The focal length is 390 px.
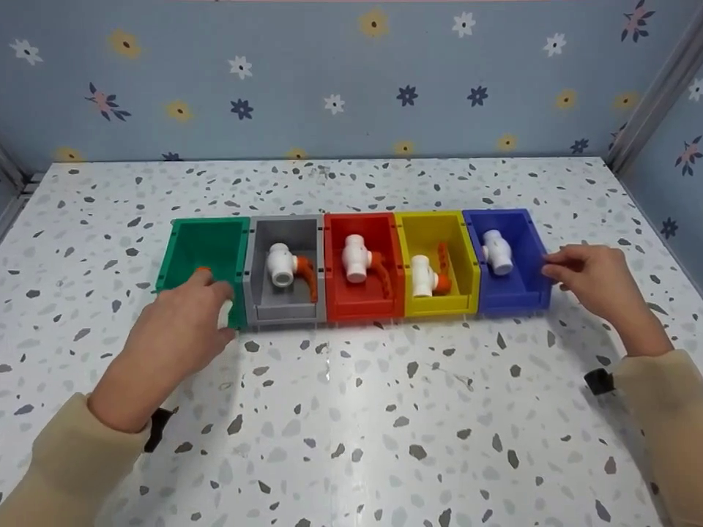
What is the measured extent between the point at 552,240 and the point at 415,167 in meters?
0.293

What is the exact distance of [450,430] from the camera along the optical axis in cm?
46.0

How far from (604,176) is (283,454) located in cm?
78.0

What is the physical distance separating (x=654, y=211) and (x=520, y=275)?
0.395m

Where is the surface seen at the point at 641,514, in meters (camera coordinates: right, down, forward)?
(0.319, 0.277, 0.404)

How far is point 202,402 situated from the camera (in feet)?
1.587

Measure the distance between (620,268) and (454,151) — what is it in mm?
426

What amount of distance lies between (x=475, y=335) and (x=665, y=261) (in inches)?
15.04

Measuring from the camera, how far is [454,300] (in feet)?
1.753

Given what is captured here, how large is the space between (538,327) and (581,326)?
66 millimetres

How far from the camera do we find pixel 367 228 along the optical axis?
0.608 m

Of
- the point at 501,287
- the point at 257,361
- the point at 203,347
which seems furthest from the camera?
the point at 501,287

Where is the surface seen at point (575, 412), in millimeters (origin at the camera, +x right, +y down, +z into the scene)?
(284, 190, 472)

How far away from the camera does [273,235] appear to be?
604 millimetres

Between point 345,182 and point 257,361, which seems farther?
point 345,182

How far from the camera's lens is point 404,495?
0.417m

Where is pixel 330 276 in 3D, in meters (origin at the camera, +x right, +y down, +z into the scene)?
(-0.027, 0.017, 0.514)

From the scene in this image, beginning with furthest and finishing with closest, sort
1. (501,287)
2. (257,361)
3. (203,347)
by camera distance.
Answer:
1. (501,287)
2. (257,361)
3. (203,347)

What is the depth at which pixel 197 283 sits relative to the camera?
0.401 metres

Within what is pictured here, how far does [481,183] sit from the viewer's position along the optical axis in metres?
0.743

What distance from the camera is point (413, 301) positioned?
0.532 meters

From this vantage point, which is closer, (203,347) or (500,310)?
(203,347)

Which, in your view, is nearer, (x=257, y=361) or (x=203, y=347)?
(x=203, y=347)
